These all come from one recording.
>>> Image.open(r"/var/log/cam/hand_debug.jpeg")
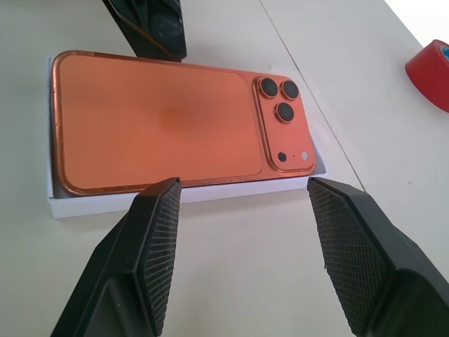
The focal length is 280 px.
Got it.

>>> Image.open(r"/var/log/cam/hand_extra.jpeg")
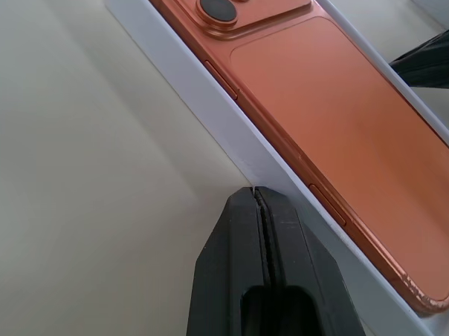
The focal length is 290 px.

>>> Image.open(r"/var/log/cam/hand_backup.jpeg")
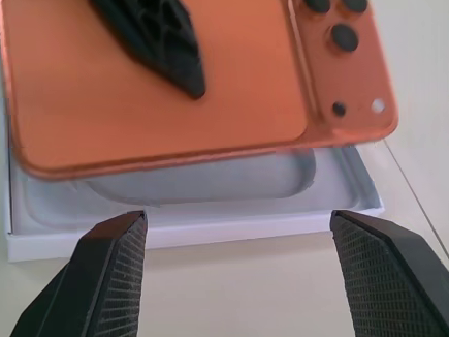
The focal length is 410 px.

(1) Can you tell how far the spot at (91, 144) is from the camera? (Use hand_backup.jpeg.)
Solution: Around 0.135 m
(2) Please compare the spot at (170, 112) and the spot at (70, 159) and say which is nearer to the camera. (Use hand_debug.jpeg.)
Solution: The spot at (70, 159)
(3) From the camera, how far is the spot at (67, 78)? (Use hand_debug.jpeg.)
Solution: Around 0.137 m
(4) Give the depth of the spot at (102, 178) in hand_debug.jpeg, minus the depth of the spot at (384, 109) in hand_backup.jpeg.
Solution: -0.054 m
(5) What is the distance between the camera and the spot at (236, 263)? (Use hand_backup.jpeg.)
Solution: Around 0.189 m
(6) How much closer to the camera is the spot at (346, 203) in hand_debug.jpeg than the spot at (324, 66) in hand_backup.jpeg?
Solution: 0.105 m
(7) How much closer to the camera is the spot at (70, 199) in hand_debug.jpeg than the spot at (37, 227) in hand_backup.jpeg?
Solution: 0.037 m
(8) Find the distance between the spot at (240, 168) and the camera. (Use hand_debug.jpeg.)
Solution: Around 0.171 m
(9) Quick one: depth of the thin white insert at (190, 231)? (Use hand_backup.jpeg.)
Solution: Around 0.183 m
